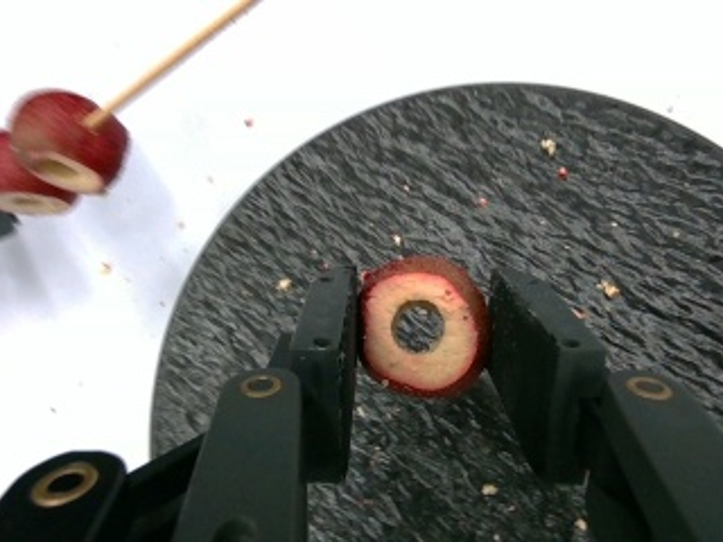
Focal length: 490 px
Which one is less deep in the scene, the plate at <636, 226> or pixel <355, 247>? The plate at <636, 226> is the nearer one.
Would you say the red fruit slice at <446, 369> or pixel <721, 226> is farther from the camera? Pixel <721, 226> is more distant.
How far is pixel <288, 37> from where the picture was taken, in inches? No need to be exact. 9 inches.
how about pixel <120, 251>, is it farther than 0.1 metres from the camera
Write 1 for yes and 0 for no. 1
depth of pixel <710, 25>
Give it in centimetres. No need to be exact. Estimated at 18 centimetres.
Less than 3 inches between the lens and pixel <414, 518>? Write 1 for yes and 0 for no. 0
